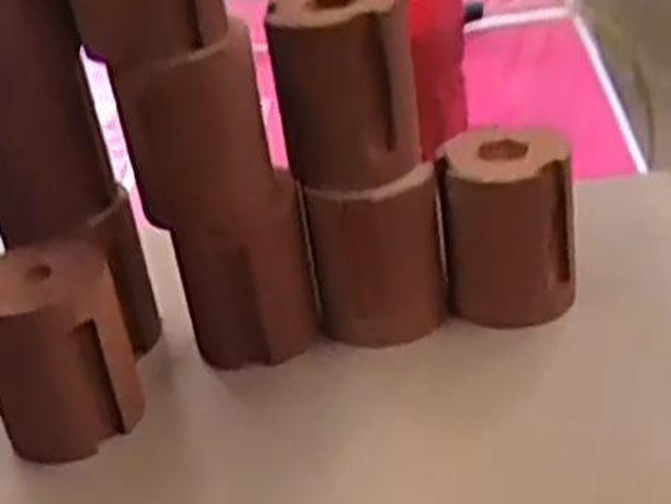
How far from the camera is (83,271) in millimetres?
578

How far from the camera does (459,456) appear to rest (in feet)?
2.02

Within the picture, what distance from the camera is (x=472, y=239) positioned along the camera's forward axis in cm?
64.0

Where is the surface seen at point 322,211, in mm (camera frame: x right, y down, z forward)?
(-7, -23, 612)

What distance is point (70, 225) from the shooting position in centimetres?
62.7

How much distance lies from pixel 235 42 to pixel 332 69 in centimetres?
5.3

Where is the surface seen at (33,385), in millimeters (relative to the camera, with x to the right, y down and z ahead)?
(-157, 70, 573)

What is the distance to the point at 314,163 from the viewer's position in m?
0.63

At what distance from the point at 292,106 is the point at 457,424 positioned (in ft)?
0.66

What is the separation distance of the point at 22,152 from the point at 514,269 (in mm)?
291

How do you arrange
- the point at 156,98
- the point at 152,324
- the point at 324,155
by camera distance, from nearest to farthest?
the point at 156,98 → the point at 324,155 → the point at 152,324

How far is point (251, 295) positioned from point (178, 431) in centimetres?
8.6

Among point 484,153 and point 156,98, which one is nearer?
point 156,98

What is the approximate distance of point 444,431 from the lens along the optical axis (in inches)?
24.47

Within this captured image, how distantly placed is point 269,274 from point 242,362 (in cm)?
6.3

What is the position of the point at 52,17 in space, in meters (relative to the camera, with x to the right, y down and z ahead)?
(-0.143, -0.118, 0.559)

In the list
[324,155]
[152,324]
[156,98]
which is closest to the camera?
[156,98]

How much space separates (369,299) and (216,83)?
0.16m

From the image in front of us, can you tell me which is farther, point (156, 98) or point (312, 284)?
point (312, 284)

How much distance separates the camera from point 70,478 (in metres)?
0.58

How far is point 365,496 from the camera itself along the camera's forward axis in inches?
22.94

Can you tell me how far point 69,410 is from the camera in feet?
1.91

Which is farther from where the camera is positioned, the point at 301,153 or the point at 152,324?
the point at 152,324
